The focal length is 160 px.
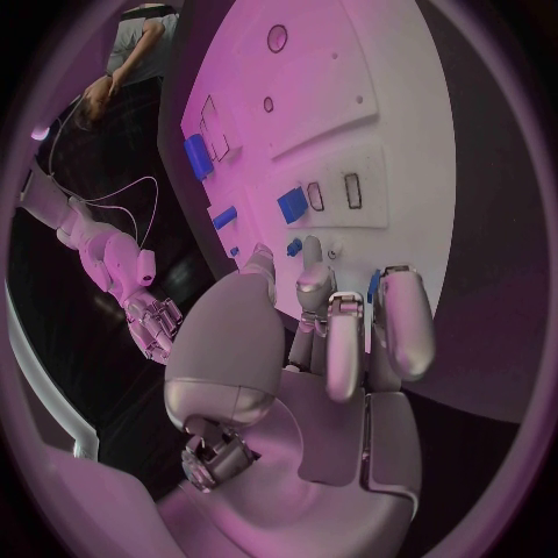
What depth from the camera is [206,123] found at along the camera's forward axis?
0.162 metres

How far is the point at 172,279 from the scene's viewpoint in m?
1.060

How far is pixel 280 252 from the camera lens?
9.24 inches

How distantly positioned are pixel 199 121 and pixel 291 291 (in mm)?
283

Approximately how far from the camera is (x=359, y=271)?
6.13 inches

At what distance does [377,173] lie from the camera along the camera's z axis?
0.092 m

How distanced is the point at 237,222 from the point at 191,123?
0.182 metres

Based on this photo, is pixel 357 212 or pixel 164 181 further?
pixel 164 181

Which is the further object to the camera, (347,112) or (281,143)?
(281,143)

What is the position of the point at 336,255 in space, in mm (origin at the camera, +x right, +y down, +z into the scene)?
(54, -19, 151)

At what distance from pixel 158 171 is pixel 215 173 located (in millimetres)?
826

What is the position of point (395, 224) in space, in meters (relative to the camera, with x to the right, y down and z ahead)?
(0.092, -0.035, 0.105)

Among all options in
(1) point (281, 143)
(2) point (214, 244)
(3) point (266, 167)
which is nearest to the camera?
(1) point (281, 143)

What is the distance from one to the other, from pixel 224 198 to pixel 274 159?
4.86 inches

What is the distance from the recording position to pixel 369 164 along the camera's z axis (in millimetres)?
92

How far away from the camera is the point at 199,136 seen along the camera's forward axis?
197 mm

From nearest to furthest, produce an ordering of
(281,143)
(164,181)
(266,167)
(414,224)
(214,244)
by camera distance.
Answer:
(414,224) < (281,143) < (266,167) < (214,244) < (164,181)

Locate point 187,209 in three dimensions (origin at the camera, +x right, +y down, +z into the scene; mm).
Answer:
(-315, -186, 455)

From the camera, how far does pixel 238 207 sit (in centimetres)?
22.4

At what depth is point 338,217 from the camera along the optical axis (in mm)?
134

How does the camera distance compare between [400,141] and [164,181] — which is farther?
[164,181]

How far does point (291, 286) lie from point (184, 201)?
0.440 m

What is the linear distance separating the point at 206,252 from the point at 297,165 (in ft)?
1.637
